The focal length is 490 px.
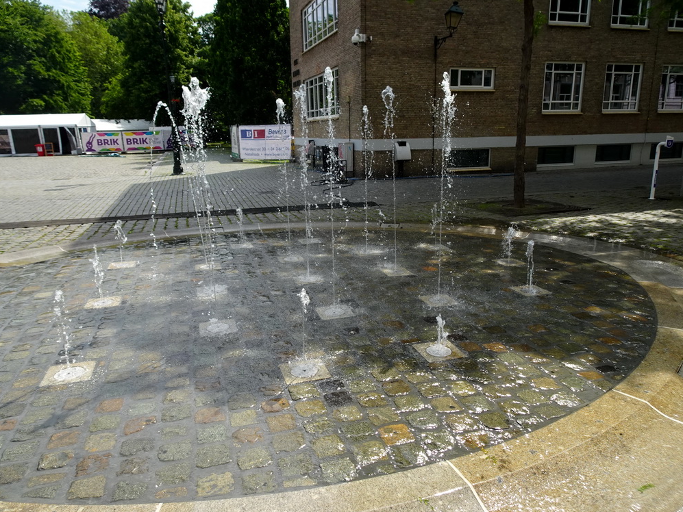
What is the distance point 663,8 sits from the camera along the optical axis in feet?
59.6

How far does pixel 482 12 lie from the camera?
18282mm

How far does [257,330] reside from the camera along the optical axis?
4764 mm

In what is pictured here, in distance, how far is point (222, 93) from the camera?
1588 inches

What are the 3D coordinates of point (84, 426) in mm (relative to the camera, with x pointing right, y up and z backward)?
(-1720, -1145, -3269)

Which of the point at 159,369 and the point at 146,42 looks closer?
the point at 159,369

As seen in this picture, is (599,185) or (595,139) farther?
(595,139)

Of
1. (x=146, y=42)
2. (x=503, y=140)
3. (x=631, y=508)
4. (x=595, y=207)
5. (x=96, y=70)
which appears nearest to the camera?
(x=631, y=508)

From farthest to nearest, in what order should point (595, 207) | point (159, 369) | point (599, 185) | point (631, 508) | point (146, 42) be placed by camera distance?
point (146, 42)
point (599, 185)
point (595, 207)
point (159, 369)
point (631, 508)

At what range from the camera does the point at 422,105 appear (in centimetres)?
1804

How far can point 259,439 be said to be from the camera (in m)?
3.09

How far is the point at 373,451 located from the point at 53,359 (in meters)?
3.02

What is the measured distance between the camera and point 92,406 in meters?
3.51

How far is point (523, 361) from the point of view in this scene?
4074 millimetres

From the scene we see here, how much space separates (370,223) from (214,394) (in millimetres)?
6835

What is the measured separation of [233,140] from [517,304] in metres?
27.0

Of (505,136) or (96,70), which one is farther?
(96,70)

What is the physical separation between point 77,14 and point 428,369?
77920 mm

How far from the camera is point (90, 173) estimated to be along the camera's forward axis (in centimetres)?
2325

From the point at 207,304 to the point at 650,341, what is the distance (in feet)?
14.4

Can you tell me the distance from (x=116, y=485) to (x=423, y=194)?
40.4ft

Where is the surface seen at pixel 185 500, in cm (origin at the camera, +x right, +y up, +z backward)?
(-83, -130, -258)

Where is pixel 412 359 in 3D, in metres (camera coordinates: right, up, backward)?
(0.60, -0.88, -4.15)
